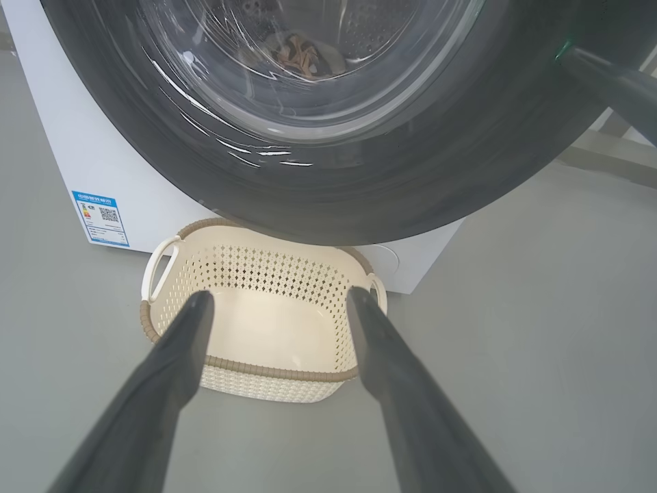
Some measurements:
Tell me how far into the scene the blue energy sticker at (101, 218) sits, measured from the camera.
Roughly 46.6 centimeters.
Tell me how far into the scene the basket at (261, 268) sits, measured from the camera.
Roughly 51.8 centimeters.
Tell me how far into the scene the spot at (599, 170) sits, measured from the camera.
Roughly 131.2 centimeters.
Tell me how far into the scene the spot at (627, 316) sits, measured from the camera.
Roughly 74.2 centimeters.
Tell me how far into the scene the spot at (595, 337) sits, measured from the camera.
Roughly 67.3 centimeters.
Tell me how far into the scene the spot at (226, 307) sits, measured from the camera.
Roughly 51.9 centimeters.
